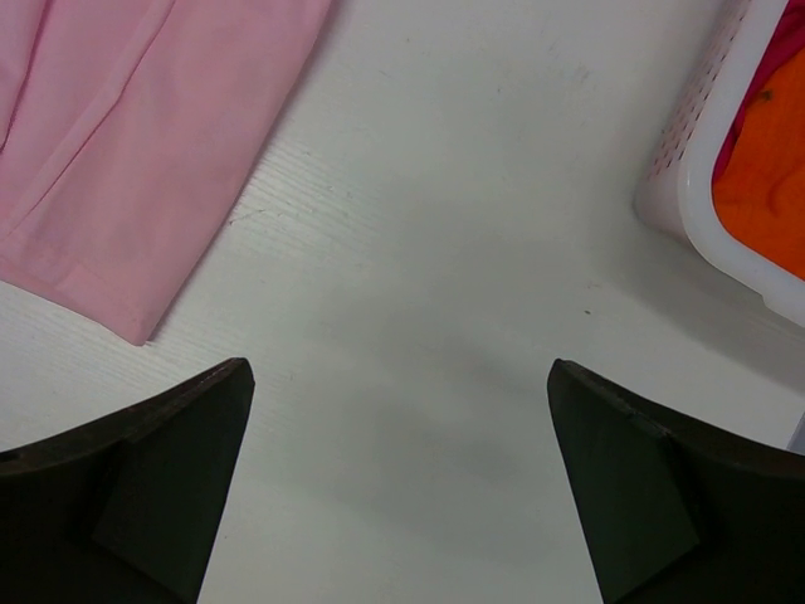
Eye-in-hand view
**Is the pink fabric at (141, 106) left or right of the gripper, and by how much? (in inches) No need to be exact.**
left 5

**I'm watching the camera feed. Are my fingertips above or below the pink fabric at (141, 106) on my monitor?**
below

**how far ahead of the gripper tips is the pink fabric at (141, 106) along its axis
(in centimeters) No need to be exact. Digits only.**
16

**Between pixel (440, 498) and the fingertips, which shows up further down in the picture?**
pixel (440, 498)

